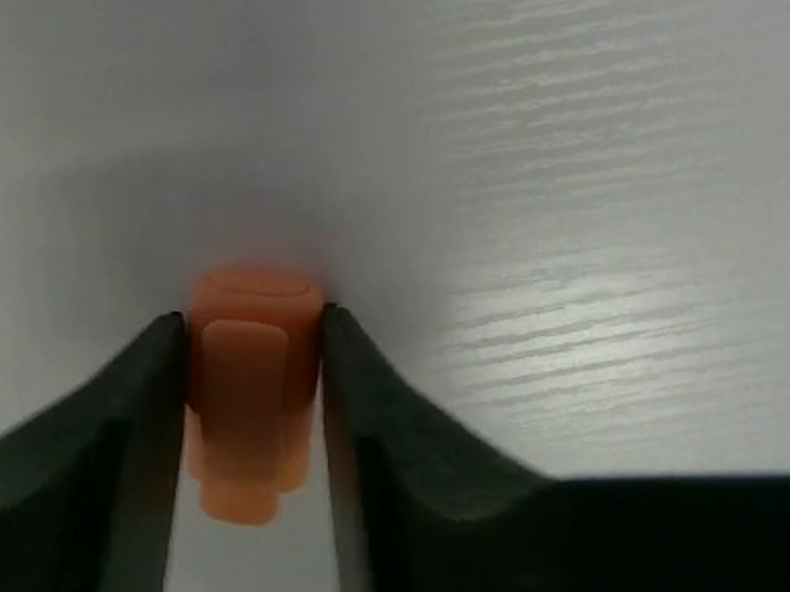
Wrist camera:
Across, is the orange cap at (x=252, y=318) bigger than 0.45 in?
yes

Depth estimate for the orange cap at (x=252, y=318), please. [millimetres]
137 mm

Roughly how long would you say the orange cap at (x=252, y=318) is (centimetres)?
4.8 cm

